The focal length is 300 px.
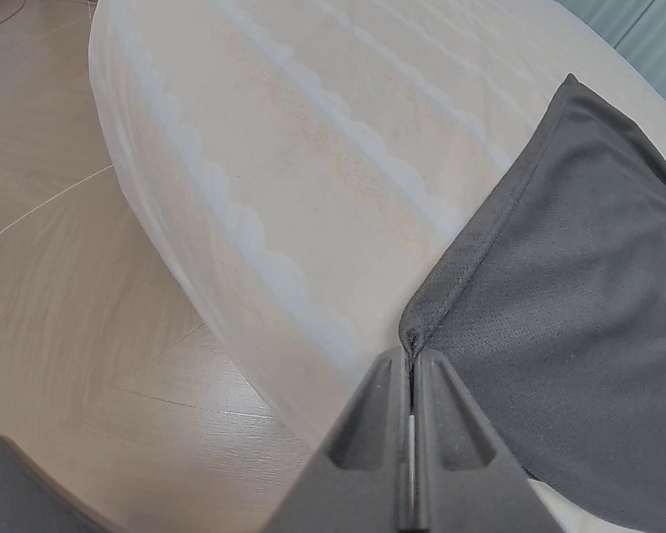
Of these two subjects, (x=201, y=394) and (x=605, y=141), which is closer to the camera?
(x=605, y=141)

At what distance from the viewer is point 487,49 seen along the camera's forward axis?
0.769ft

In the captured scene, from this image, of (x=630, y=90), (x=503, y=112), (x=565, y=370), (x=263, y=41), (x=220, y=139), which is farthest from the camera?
(x=630, y=90)

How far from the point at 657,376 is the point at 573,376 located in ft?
0.285

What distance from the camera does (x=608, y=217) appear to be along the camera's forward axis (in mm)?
156

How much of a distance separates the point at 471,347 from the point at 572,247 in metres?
0.099

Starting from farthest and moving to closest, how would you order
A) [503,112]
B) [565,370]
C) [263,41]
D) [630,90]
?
[630,90] → [503,112] → [263,41] → [565,370]

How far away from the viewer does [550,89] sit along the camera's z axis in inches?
9.09

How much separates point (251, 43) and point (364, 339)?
7.45 inches

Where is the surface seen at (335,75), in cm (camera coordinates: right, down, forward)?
(-0.4, -11.8, 16.4)

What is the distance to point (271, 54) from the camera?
0.162 metres

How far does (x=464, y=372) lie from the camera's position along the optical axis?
0.359 ft

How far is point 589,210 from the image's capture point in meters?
0.156

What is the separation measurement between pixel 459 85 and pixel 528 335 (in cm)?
19.2

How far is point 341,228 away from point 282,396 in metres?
0.086

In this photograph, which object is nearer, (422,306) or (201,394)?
(422,306)

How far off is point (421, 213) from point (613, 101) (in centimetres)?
47.7

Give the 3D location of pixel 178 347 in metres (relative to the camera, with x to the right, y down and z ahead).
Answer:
(-0.259, 0.139, 0.494)

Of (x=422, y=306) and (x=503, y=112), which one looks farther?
(x=503, y=112)

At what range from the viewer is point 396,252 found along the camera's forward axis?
131 millimetres

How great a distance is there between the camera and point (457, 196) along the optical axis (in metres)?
0.147

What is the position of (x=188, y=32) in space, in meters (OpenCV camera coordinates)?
(-0.110, -0.150, 0.162)

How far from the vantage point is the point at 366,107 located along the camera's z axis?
15.8 cm
